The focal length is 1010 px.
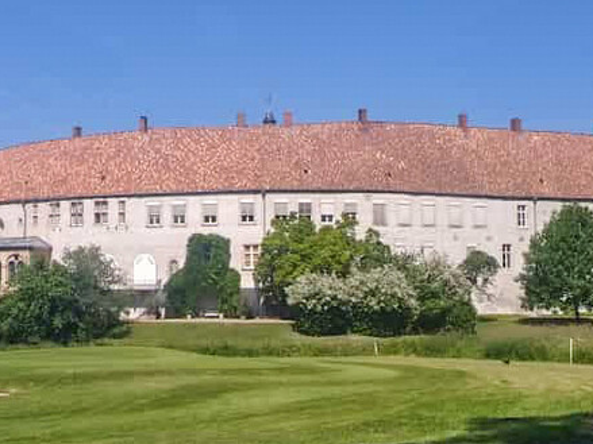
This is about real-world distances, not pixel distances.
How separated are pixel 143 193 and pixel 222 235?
251 inches

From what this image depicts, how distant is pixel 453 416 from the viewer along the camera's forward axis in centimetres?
1697

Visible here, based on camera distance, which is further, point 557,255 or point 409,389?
point 557,255

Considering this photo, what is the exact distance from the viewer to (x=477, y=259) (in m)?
67.6

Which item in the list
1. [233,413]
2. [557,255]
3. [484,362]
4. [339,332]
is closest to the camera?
[233,413]

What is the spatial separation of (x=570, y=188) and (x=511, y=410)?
58.8 meters

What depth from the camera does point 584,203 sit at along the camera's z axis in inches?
2911

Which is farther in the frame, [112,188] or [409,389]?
[112,188]

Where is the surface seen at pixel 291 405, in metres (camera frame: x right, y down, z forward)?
(-0.11, 3.43, 18.82)

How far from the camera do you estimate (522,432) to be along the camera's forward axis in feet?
44.8

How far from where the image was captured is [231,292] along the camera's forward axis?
63.6 metres

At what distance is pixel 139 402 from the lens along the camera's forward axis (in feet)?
63.9

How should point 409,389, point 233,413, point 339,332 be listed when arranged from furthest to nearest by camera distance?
point 339,332
point 409,389
point 233,413

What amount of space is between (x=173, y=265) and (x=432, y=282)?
2185 centimetres

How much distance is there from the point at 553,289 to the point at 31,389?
46.7 metres

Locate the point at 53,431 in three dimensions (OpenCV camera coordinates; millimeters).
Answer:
(-3958, 3415, 16087)

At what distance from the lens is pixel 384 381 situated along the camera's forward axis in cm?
2384

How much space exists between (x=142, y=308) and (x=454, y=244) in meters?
21.9

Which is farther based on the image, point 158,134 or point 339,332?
point 158,134

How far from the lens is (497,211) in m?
71.9

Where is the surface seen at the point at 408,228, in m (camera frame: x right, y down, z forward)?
(7.55, 0.47, 69.39)

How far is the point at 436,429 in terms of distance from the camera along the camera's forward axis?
14.8 m

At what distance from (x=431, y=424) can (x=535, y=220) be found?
5911cm
